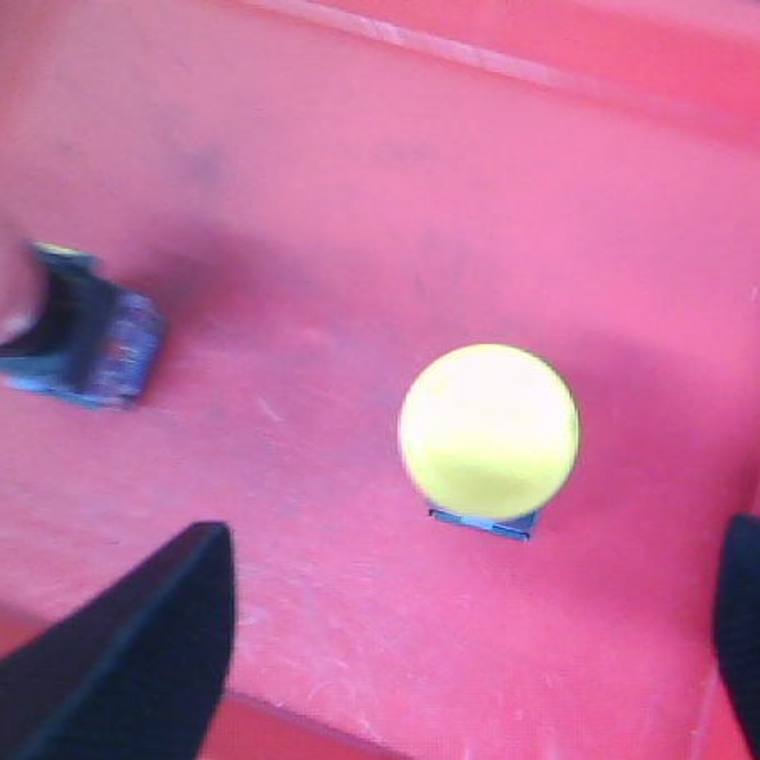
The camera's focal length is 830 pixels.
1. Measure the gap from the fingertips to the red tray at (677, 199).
190 mm
